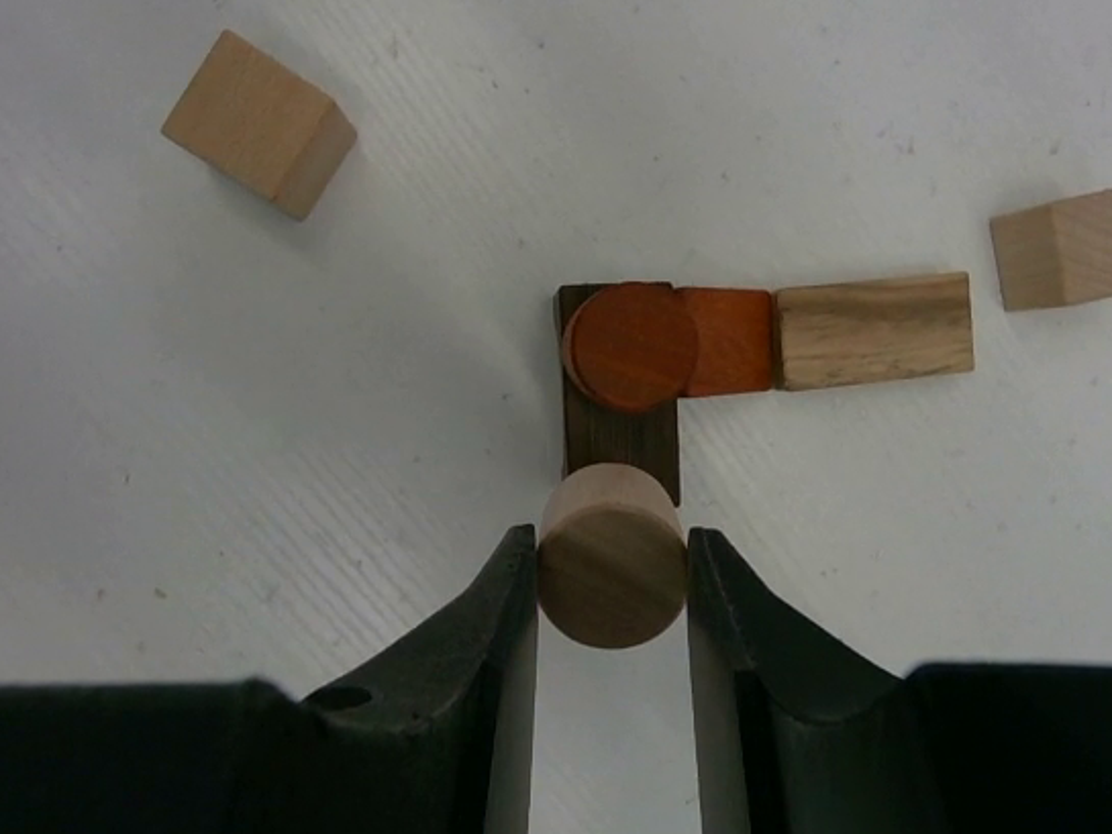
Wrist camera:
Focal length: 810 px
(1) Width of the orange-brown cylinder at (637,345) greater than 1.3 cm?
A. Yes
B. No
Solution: A.
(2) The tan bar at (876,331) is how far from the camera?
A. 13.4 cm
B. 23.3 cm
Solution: B.
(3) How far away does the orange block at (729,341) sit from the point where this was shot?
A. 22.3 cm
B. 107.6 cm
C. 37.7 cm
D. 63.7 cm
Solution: A.
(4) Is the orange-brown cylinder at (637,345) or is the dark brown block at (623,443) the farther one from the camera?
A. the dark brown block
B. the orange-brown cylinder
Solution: A.
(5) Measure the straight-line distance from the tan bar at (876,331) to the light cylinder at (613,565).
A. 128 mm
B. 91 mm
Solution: A.
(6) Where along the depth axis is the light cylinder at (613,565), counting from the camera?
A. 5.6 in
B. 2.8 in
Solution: A.
